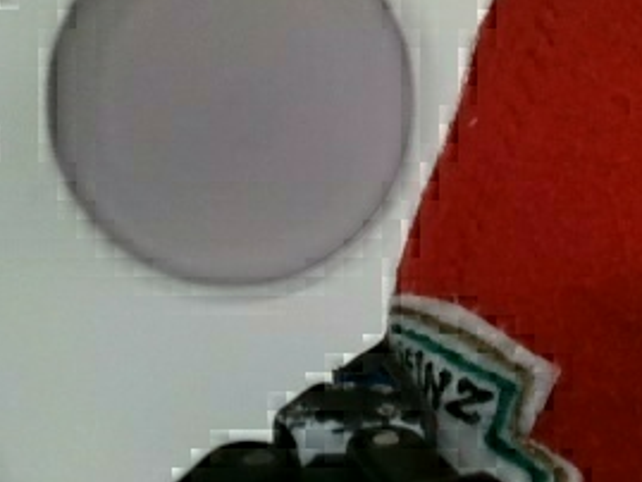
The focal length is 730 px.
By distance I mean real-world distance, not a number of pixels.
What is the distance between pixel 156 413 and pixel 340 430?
38.8 centimetres

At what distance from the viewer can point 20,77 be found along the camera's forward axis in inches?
18.84

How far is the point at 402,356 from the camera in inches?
5.42

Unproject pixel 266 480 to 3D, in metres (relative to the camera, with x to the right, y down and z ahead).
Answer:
(-0.007, 0.032, 0.099)

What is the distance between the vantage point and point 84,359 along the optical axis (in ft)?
1.572

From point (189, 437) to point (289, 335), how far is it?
9.0 cm

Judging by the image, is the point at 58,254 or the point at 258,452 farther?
the point at 58,254

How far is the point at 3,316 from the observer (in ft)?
1.581

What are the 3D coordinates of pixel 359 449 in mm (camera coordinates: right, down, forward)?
(6, 30, 108)

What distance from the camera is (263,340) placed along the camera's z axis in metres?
0.476

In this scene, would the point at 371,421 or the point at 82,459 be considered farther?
the point at 82,459

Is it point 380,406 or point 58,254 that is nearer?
point 380,406

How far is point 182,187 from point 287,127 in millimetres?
74

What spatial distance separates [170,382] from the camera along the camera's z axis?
1.567 feet

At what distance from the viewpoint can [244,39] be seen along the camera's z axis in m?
0.454

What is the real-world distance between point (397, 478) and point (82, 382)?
0.419 meters

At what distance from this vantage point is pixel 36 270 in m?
0.480

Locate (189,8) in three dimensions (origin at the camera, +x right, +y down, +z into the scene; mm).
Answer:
(-79, -141, 455)

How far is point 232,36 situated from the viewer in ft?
1.490

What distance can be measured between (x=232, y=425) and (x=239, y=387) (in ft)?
0.081

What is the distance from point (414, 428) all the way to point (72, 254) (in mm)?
403
